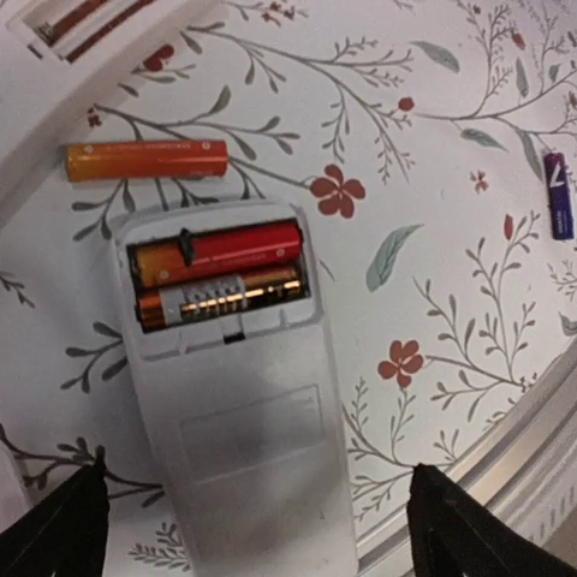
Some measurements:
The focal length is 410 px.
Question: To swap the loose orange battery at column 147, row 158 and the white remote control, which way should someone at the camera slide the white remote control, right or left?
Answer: left

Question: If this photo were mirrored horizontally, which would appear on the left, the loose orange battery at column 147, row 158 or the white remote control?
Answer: the white remote control

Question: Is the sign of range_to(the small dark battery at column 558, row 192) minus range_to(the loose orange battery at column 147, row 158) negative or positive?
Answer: positive

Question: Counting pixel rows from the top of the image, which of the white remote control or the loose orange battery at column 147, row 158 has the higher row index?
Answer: the white remote control

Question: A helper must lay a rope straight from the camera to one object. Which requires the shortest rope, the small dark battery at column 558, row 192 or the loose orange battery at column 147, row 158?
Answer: the loose orange battery

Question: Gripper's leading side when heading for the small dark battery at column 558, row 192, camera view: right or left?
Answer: right

